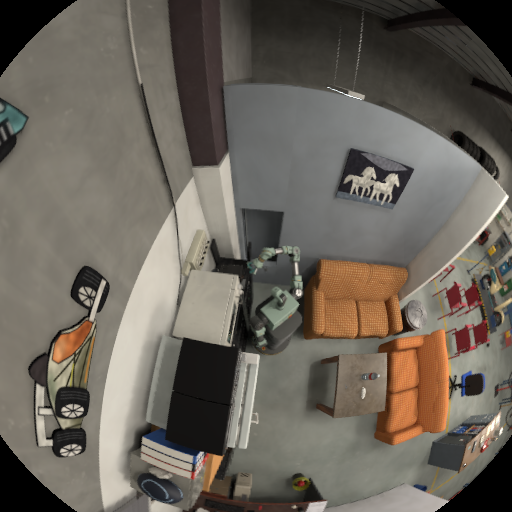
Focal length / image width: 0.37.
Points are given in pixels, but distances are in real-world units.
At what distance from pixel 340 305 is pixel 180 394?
228.8cm

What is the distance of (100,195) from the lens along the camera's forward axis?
49.0 centimetres

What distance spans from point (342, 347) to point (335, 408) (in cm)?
114.3

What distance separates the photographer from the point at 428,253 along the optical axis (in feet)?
5.626

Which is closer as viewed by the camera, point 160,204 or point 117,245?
point 117,245

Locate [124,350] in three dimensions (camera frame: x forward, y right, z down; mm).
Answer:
(650, -613, 441)

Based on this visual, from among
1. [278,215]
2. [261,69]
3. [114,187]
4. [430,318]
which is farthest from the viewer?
[430,318]

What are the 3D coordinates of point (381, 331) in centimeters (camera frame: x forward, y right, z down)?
(210.6, 177.7, 106.9)

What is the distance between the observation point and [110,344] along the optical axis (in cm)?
56.4

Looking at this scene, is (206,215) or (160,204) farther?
(206,215)

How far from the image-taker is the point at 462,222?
43.90 inches

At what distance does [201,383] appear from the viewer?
2.259 ft

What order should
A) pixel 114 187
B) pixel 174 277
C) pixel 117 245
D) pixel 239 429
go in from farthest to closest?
pixel 174 277 > pixel 239 429 > pixel 117 245 > pixel 114 187

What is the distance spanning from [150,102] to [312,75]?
137.17 inches

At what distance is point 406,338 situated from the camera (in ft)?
6.251

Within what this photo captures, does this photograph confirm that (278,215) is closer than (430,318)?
Yes

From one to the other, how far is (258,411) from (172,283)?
2185mm

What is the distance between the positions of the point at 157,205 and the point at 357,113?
1.411 metres

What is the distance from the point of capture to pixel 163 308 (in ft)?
3.411

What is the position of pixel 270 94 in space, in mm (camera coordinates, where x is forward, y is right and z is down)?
(912, 95, -1057)

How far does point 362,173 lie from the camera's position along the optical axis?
1.265 metres

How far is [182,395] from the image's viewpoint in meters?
0.647

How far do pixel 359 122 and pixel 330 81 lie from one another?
278.8 cm
